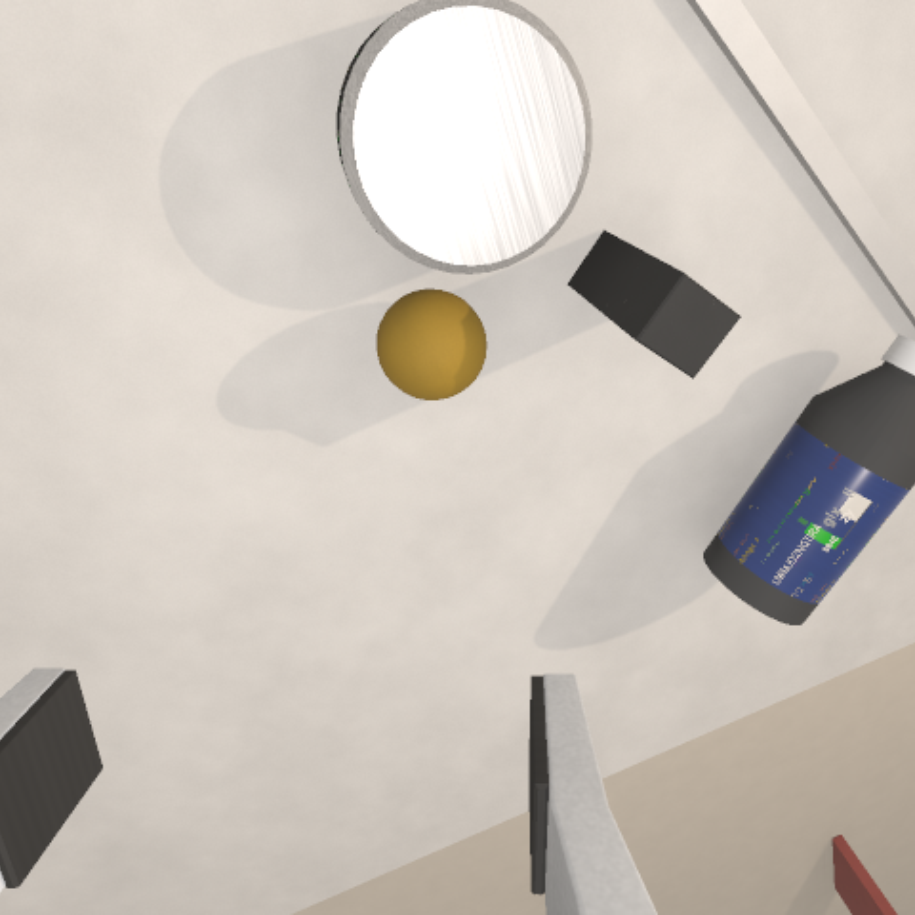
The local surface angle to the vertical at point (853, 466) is 47 deg.
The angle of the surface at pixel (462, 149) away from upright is 90 deg.
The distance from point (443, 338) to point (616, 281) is 69 mm.
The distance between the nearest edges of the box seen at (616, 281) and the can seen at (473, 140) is 28 mm.
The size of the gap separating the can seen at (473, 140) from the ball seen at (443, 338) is 9 mm.
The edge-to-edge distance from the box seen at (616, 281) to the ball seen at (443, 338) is 42 mm.
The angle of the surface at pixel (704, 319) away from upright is 90 deg.
